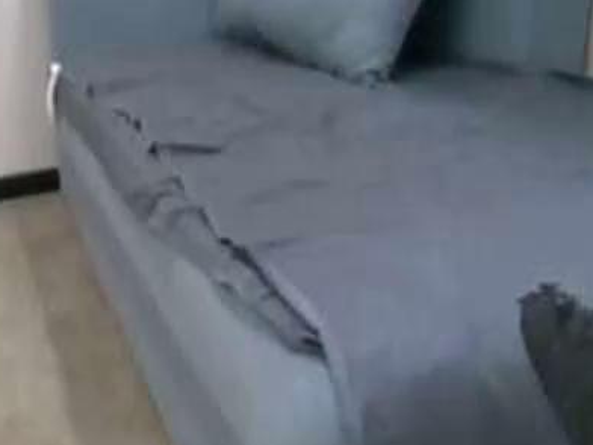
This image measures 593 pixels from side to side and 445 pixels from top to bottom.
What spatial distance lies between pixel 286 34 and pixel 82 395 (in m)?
0.647

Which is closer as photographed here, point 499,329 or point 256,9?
point 499,329

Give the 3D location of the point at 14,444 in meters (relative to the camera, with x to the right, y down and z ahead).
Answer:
(-0.408, 0.241, 0.999)

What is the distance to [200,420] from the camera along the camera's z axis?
2.760 ft

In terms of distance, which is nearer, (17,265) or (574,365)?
(574,365)

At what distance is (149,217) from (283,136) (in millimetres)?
231

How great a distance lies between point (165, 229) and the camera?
0.806m

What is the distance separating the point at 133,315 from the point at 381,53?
524mm

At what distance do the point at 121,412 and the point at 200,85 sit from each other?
45.2cm

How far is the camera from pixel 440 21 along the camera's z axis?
1415 millimetres

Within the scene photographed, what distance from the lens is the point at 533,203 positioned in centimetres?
81.6

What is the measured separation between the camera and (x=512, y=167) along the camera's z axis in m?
0.909

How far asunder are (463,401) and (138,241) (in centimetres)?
50.6

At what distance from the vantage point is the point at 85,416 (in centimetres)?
106.7

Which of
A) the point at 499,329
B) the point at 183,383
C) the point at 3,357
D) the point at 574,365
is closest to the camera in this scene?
the point at 574,365

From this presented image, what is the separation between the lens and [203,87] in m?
1.258

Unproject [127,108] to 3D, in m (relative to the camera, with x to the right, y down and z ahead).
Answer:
(-0.266, -0.135, 1.134)

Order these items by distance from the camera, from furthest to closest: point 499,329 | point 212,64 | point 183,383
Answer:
point 212,64, point 183,383, point 499,329

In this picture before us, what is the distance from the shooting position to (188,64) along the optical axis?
4.752ft

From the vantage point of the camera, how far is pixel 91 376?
116.3 cm

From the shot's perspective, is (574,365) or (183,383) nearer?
(574,365)

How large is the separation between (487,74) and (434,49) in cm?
16.4

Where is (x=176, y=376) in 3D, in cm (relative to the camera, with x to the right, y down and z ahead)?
(-15.4, 14.6, 91.5)
